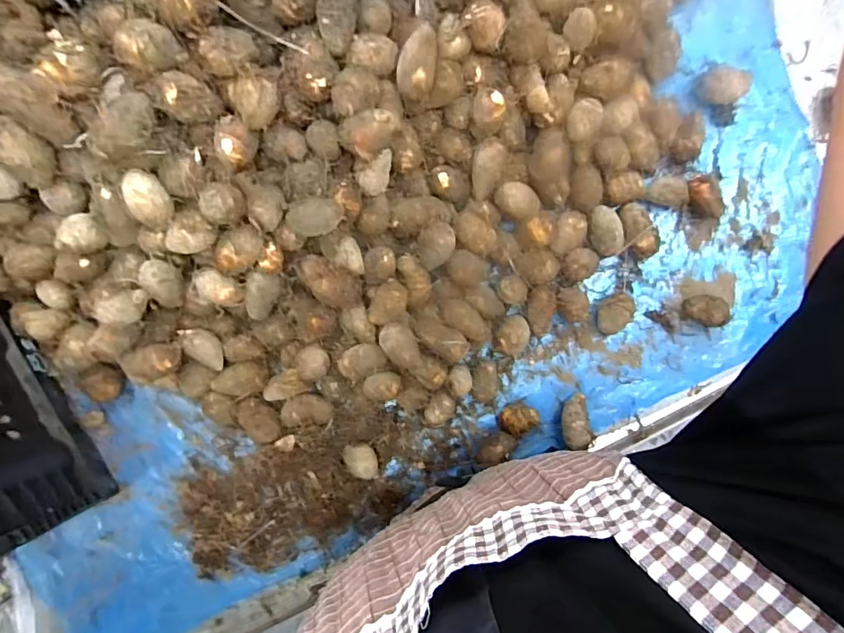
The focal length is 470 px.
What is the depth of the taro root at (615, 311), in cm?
58.3
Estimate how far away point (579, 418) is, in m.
0.582
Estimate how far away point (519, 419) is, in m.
0.571
